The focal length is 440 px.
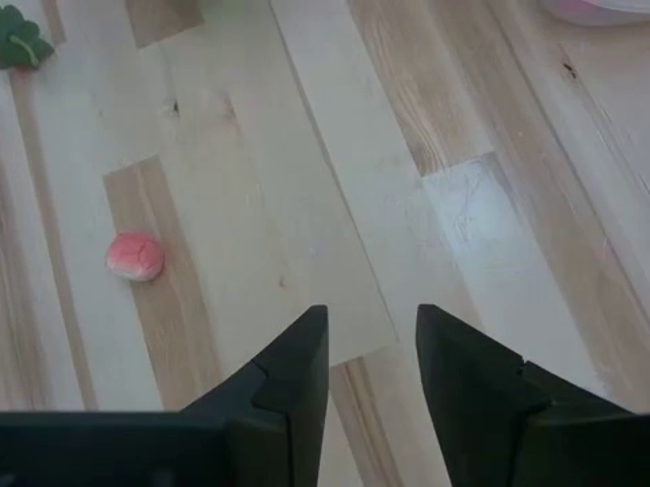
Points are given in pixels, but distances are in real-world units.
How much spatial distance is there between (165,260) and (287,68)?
0.14m

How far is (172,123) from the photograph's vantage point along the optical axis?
27.0 cm

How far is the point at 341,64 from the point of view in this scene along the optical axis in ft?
0.87

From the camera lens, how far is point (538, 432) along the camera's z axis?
0.05 metres

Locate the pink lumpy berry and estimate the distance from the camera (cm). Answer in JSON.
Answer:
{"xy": [136, 254], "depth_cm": 23.6}

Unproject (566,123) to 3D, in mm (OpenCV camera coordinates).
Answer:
(135, -67, 243)

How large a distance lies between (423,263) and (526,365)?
0.17m

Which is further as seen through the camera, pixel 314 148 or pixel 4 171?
pixel 4 171

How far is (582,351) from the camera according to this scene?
221mm

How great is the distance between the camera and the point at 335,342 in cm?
23.6

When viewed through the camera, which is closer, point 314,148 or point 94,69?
point 314,148

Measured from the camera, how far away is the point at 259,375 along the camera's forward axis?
2.71 inches

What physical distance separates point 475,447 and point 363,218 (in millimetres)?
181

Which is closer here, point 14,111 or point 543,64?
point 543,64

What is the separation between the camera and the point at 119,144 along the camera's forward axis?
0.892 ft

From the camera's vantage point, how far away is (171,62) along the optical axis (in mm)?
278

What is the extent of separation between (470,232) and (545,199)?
0.04 m

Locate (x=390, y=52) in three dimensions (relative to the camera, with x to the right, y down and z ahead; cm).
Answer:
(3.9, -11.5, 26.3)
